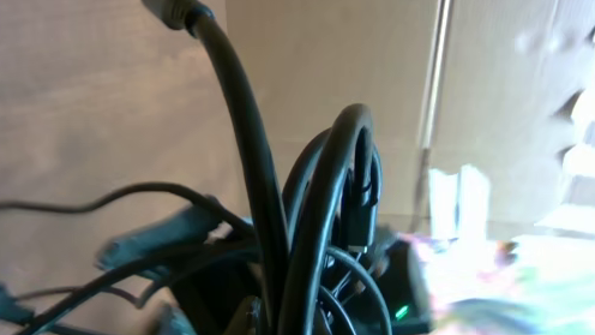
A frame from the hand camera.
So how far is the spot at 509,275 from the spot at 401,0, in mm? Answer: Straight line: 702 mm.
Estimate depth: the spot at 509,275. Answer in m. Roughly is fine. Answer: Looks like 0.97 m.
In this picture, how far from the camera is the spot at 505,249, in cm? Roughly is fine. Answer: I'd estimate 94 cm.
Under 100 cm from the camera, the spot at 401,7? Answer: yes
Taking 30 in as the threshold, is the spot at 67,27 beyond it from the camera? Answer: no
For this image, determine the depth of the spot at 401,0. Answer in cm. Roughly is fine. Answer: I'd estimate 77 cm.
